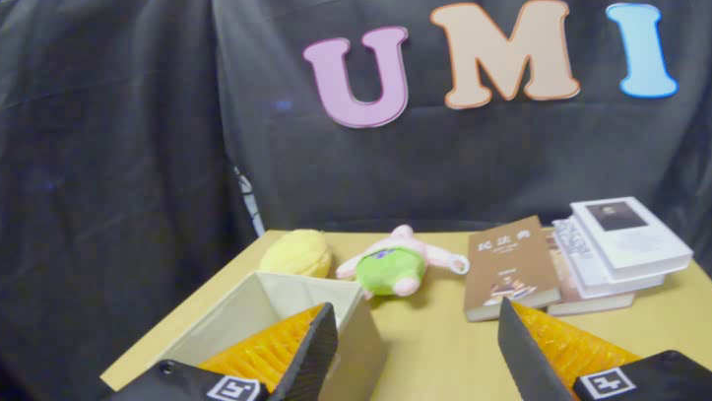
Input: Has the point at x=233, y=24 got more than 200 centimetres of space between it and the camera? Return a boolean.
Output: False
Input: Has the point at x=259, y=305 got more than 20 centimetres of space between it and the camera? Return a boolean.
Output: True
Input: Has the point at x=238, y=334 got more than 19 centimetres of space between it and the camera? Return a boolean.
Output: True
